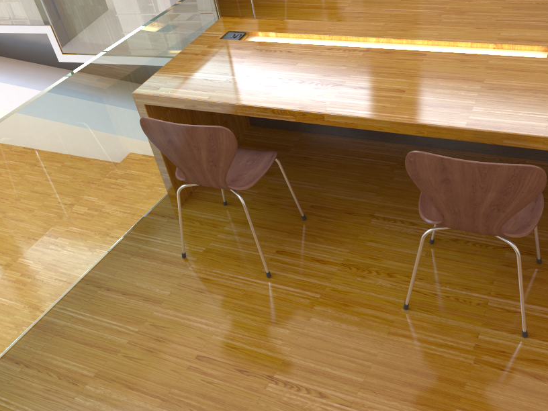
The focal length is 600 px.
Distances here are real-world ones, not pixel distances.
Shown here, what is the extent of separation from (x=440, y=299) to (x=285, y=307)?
574mm

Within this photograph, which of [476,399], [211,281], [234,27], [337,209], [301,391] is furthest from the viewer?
[234,27]

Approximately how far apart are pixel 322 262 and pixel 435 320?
521 mm

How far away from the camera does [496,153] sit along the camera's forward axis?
273 centimetres

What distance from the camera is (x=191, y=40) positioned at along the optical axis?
2845 millimetres

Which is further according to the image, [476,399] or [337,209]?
[337,209]

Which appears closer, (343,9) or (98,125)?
(98,125)

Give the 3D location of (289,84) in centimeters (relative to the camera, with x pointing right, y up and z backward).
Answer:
(6, 47, -232)

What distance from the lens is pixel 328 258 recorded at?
241 cm

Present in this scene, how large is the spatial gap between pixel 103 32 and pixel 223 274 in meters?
1.69

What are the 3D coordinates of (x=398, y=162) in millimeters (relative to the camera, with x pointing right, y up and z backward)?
(594, 203, -2824)

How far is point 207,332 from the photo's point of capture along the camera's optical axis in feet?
7.25

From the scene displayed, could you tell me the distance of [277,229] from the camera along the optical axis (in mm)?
2598

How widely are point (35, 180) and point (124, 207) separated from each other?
19.5 inches

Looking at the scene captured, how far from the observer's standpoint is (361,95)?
2.17 metres

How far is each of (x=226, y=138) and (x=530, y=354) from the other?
1226 mm

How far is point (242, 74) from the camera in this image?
245 cm

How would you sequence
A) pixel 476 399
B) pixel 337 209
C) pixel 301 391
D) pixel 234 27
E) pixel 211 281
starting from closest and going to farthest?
pixel 476 399
pixel 301 391
pixel 211 281
pixel 337 209
pixel 234 27

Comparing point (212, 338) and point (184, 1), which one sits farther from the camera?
point (184, 1)

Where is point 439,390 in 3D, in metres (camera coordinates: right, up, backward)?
(0.53, -0.59, -1.86)

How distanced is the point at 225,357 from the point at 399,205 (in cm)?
102

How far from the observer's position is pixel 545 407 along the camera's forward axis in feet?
5.76

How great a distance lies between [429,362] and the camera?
1.95 metres
